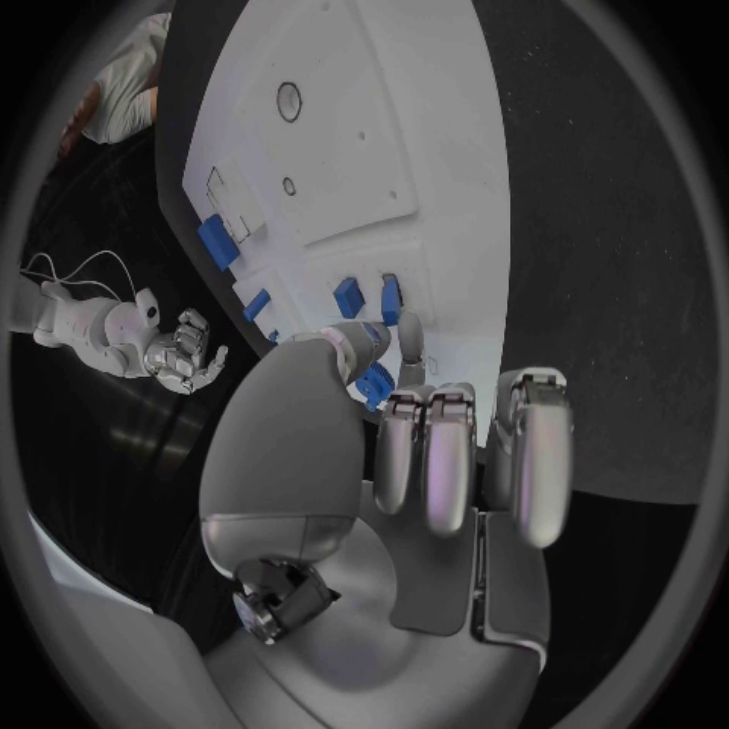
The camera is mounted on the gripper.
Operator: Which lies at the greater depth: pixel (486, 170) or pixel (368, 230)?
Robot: Pixel (368, 230)
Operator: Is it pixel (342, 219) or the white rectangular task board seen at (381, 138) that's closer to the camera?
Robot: The white rectangular task board seen at (381, 138)
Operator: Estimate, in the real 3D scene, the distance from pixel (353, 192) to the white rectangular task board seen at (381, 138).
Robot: 3.3 centimeters
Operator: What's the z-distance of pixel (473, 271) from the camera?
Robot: 10.8 centimeters
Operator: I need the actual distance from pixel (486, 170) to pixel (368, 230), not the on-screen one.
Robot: 8.1 centimeters
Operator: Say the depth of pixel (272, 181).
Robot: 12.6 centimeters
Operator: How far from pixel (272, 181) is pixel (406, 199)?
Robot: 11.0 centimeters
